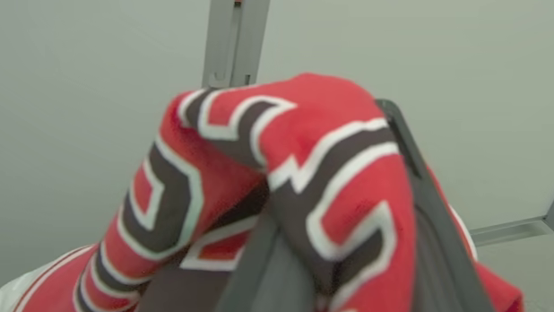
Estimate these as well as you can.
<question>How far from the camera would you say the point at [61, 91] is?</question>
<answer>Roughly 579mm.</answer>
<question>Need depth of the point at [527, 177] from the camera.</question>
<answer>1041mm, roughly.</answer>
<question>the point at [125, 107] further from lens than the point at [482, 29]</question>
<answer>Nope.</answer>
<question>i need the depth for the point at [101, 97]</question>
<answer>Roughly 599mm from the viewpoint.</answer>
